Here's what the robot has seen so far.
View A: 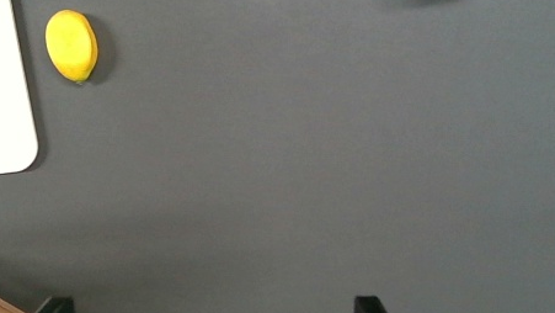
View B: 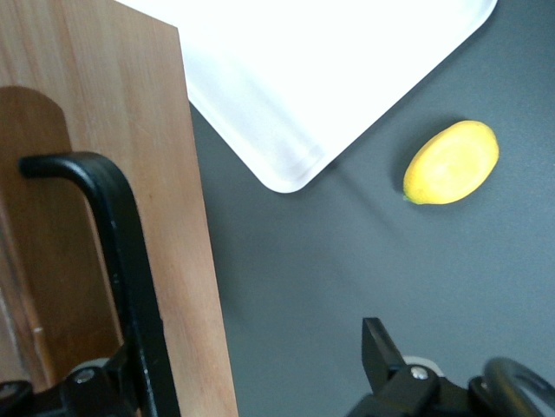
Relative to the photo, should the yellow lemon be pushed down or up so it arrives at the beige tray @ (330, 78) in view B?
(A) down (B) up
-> B
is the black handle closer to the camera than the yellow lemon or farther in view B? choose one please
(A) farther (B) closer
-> B
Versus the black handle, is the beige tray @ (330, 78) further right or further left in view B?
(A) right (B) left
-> A
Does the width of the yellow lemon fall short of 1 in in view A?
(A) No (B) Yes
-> A
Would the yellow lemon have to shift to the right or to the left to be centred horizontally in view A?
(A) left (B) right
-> B
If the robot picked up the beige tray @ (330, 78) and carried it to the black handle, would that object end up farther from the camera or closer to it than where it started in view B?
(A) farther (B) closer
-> B
